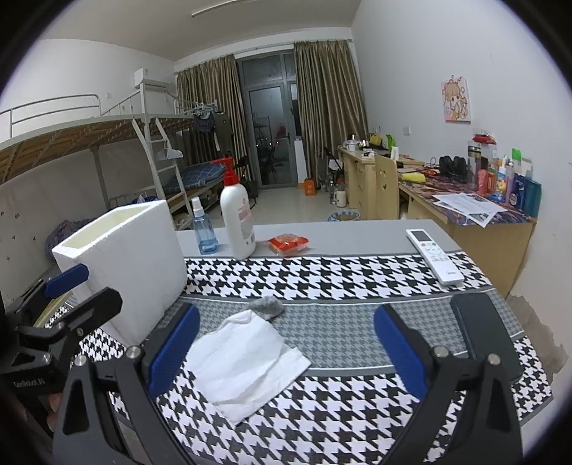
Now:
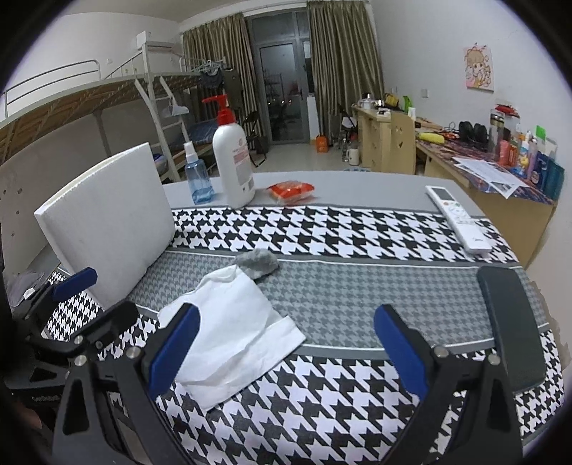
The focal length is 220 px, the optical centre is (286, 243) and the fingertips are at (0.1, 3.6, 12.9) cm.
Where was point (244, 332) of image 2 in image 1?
[263, 361]
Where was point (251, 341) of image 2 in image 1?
[269, 367]
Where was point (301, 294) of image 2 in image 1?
[304, 331]
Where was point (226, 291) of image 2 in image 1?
[245, 330]
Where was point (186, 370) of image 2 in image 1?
[216, 393]
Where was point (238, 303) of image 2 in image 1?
[256, 339]
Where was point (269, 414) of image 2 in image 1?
[287, 421]
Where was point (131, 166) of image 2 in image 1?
[152, 221]
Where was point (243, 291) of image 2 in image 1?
[259, 330]
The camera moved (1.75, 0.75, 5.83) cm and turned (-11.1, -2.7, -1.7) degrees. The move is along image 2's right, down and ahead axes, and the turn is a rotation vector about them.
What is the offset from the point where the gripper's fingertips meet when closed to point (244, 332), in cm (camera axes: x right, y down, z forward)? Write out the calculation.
Match in image 1: (263, 361)
Lens distortion: significant, but it mostly cancels in the depth
With the camera's turn undone = (263, 361) rotated by (11.1, 2.7, 1.7) degrees = (272, 310)
Shift in x = 272 - 244 = 28 px
Pixels from centre = 272 - 286 = -14 px
Depth = (focal length × move right - pixels from centre × move ahead) / shift = (220 × 1.75 - (-14) × 5.83) / 28 = (385 - (-81.62)) / 28 = 466.62 / 28 = 16.7 cm
Right of the camera ≈ -3.4 cm
Down from the camera ≈ 7.2 cm
From the fingertips = (right, down, depth) - fingertips = (-3.4, 7.2, 16.7) - (0.1, 3.6, 12.9) = (-3.5, 3.6, 3.8) cm
Between the fingers? no
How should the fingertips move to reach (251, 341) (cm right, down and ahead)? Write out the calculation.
Match in image 1: (269, 367)
Lens distortion: significant, but it mostly cancels in the depth
With the camera's turn undone = (269, 367) rotated by (11.1, 2.7, 1.7) degrees = (278, 315)
Shift in x = 278 - 251 = 27 px
Pixels from centre = 278 - 286 = -8 px
Depth = (focal length × move right - pixels from centre × move ahead) / shift = (220 × 1.75 - (-8) × 5.83) / 27 = (385 - (-46.64)) / 27 = 431.64 / 27 = 16.0 cm
Right of the camera ≈ -2.8 cm
Down from the camera ≈ 7.7 cm
From the fingertips = (right, down, depth) - fingertips = (-2.8, 7.7, 16.0) - (0.1, 3.6, 12.9) = (-2.9, 4.1, 3.1) cm
Between the fingers? no
